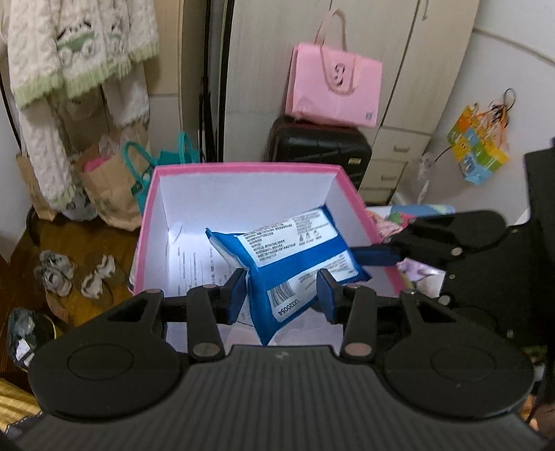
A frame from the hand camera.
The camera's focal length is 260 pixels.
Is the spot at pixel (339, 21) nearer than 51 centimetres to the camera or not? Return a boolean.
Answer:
false
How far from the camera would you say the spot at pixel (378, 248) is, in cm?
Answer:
18.9 centimetres
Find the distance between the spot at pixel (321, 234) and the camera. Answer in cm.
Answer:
19.7 centimetres
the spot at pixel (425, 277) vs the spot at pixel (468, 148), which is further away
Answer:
the spot at pixel (468, 148)
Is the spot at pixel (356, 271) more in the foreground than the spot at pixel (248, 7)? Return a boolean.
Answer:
true
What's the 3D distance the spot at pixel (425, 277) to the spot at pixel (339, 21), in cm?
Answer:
86.2 centimetres
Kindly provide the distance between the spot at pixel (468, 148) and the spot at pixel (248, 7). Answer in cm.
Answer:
95.7 centimetres
